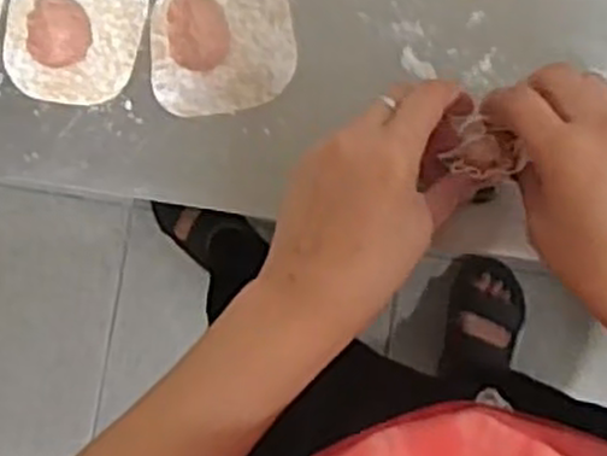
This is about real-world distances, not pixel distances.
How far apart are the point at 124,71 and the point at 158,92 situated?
23 mm

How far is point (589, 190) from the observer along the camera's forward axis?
1.202 ft

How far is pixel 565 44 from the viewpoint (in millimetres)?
454

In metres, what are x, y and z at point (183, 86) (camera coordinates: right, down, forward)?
(-0.065, -0.077, 0.481)

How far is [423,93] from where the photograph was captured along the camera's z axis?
1.327 feet

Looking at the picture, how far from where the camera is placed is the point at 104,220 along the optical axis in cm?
131.0

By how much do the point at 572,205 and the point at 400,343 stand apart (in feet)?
2.92

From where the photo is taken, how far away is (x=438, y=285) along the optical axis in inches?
49.25

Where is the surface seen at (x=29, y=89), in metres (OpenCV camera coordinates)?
(-0.152, -0.077, 0.493)

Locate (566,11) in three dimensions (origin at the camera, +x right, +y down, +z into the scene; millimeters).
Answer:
(136, -112, 454)

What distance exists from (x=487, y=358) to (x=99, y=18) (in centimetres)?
84.7

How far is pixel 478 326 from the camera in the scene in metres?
1.22

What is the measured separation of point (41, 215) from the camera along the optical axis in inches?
51.71

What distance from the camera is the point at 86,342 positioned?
1312 mm

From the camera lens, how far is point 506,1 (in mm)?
457

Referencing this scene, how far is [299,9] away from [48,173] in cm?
16.7
